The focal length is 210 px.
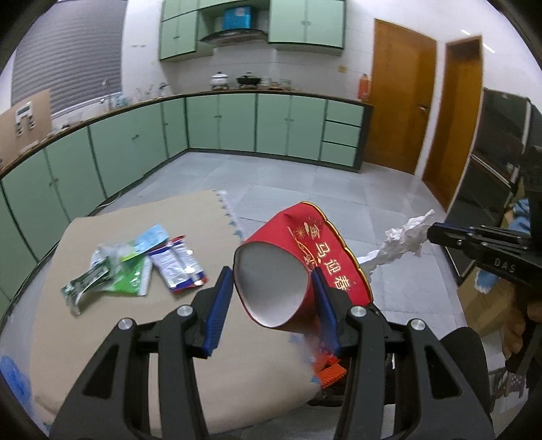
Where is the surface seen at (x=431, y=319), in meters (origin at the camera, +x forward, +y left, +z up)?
(0.755, -0.816, -0.502)

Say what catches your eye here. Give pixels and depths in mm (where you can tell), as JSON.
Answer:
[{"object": "cardboard box", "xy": [488, 305]}, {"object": "red paper cup", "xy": [298, 267], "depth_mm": 111}, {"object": "green wrapper", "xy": [116, 273], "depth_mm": 320}, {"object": "paper wad", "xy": [403, 244], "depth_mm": 165}, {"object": "tan table", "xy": [113, 321]}]

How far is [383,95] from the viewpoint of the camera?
197.0 cm

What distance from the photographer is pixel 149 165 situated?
1853 millimetres

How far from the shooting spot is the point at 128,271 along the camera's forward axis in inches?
12.75

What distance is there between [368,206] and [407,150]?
149.1cm

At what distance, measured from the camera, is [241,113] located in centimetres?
206.9

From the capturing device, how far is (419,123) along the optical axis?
6.599ft

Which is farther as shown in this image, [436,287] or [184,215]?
[436,287]

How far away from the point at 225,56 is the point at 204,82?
48.6 centimetres

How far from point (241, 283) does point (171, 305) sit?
0.26 metres

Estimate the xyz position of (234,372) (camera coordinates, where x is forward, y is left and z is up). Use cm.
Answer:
(22.2, 5.2, -20.1)

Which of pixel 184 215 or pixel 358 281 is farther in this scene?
pixel 184 215

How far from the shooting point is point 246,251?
12.2cm

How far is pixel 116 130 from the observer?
1294 mm

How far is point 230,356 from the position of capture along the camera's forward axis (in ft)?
0.79

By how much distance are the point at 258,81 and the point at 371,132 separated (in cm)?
153.6

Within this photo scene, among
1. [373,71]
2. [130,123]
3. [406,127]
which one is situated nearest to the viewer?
[130,123]
